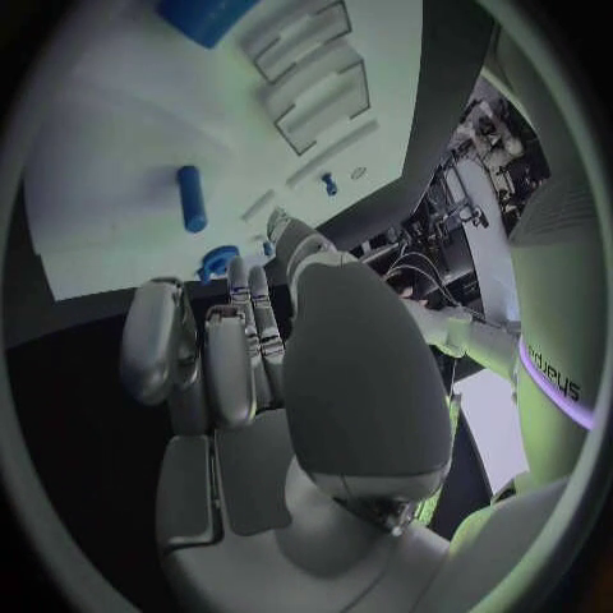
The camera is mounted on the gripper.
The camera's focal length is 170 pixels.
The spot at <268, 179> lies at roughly 15.7 cm from the camera.
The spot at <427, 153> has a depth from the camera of 20.7 cm.
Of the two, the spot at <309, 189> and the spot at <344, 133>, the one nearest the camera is the spot at <344, 133>.
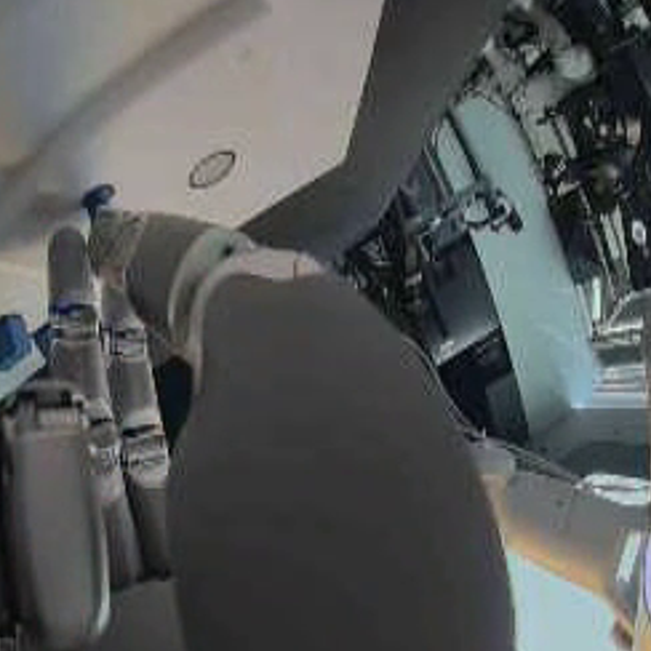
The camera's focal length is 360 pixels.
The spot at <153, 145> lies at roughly 10.6 cm from the camera.
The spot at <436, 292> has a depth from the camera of 157.3 cm.
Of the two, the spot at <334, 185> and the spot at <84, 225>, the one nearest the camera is the spot at <84, 225>.
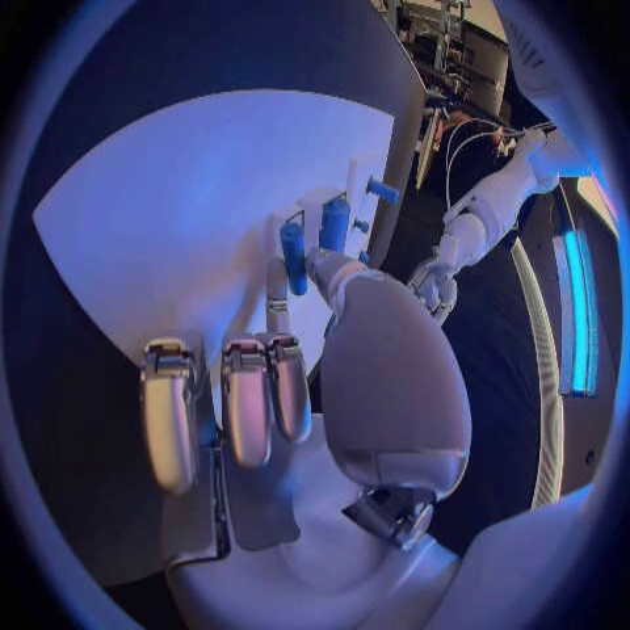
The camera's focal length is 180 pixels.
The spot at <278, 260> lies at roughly 13.0 cm from the camera.
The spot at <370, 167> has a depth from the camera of 20.8 cm.
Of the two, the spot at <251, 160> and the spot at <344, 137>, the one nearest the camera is the spot at <251, 160>.
